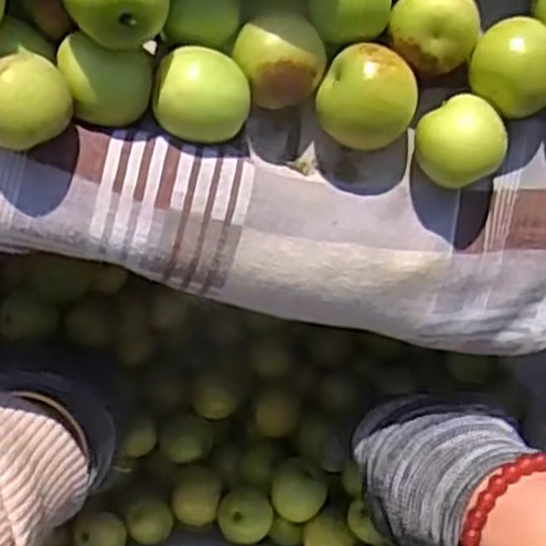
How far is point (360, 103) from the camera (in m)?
0.288
